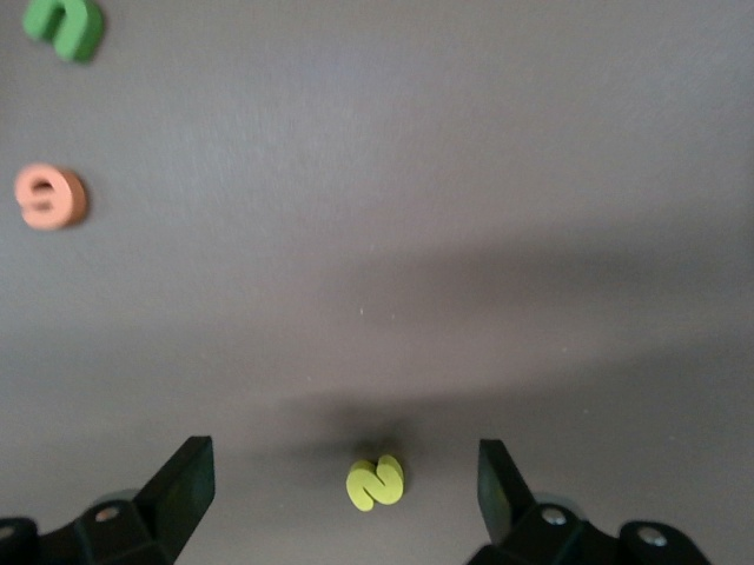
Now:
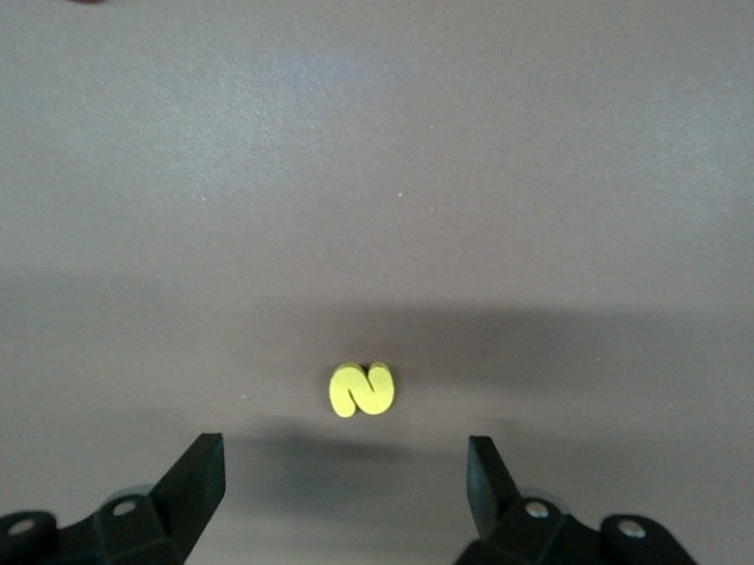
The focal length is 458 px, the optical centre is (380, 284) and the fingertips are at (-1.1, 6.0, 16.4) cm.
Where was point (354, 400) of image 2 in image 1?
[370, 495]
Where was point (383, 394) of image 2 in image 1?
[394, 486]
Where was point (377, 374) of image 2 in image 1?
[384, 471]
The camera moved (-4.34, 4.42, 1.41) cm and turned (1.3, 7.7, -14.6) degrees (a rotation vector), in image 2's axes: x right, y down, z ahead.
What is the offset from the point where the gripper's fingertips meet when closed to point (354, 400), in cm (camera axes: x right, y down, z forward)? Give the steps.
Match in image 1: (370, 495)
Lens distortion: small
Corrected for the turn = (370, 495) rotated by (-1.3, -7.7, 14.6) degrees = (252, 494)
Shift in x = 252 − 354 = -102 px
Pixels from centre = 252 − 380 = -128 px
Depth = (focal length × move right − pixels from centre × move ahead) ÷ shift = (458 × (-4.34) − (-128) × 1.41) ÷ (-102) = (-1987.72 − (-180.48)) ÷ (-102) = -1807.24 ÷ (-102) = 17.7 cm
Right of the camera = (x − centre x) × depth ÷ focal length = (354 − 380) × 17.7 ÷ 458 = -1.0 cm
Down from the camera = (y − centre y) × depth ÷ focal length = (400 − 284) × 17.7 ÷ 458 = 4.5 cm
From the fingertips = (right, down, depth) − fingertips = (-1.0, 4.5, 17.7) − (-1.1, 6.0, 16.4) = (0.1, -1.5, 1.3) cm
Between the fingers? maybe
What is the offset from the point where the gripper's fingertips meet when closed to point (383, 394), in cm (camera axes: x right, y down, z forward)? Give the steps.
Match in image 1: (394, 486)
Lens distortion: small
Corrected for the turn = (394, 486) rotated by (-1.3, -7.7, 14.6) degrees = (279, 490)
Shift in x = 279 − 383 = -104 px
Pixels from centre = 279 − 380 = -101 px
Depth = (focal length × move right − pixels from centre × move ahead) ÷ shift = (458 × (-4.34) − (-101) × 1.41) ÷ (-104) = (-1987.72 − (-142.41)) ÷ (-104) = -1845.31 ÷ (-104) = 17.7 cm
Right of the camera = (x − centre x) × depth ÷ focal length = (383 − 380) × 17.7 ÷ 458 = 0.1 cm
Down from the camera = (y − centre y) × depth ÷ focal length = (394 − 284) × 17.7 ÷ 458 = 4.3 cm
From the fingertips = (right, down, depth) − fingertips = (0.1, 4.3, 17.7) − (-1.1, 6.0, 16.4) = (1.2, -1.7, 1.3) cm
Between the fingers? no
